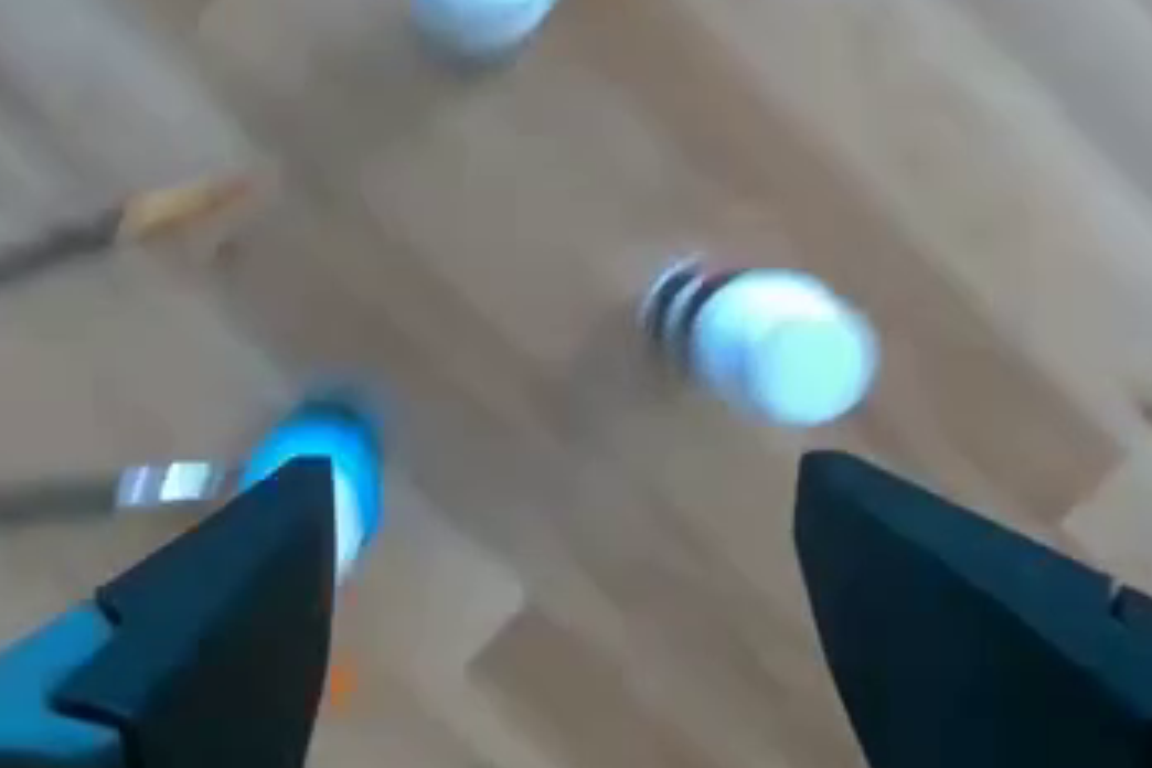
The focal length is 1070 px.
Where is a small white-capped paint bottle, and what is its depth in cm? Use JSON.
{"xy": [746, 326], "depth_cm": 24.5}
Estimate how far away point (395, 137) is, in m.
0.318
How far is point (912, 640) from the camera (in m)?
0.083
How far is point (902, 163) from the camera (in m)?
0.333
